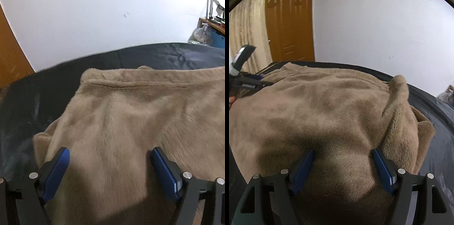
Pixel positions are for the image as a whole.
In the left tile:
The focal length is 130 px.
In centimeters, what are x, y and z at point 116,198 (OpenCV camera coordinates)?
(0.4, 7.2, 9.1)

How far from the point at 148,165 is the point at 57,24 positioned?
1.606 m

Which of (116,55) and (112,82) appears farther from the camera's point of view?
(116,55)

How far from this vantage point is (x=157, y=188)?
9.1 cm

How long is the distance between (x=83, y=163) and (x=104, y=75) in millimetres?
117

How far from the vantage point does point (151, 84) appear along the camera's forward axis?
15.9cm

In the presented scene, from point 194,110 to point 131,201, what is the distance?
0.401 feet

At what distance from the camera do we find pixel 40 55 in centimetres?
140.7

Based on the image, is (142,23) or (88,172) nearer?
(88,172)

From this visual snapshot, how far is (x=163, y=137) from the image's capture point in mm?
123

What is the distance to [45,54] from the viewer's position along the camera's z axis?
141.0 centimetres

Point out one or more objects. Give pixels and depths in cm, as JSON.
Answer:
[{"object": "brown fleece garment", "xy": [165, 114], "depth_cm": 13.9}, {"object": "dark bed cover", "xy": [13, 114], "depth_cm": 23.5}]

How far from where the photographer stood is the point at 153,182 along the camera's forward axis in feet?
0.312

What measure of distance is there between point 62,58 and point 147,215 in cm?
174.9

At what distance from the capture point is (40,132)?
19.4 cm

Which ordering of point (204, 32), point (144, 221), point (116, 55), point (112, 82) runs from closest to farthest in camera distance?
point (144, 221) → point (112, 82) → point (116, 55) → point (204, 32)

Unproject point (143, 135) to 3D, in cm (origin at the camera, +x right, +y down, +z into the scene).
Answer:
(3.2, 2.4, 12.7)

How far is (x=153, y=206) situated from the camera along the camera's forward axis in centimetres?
8.1
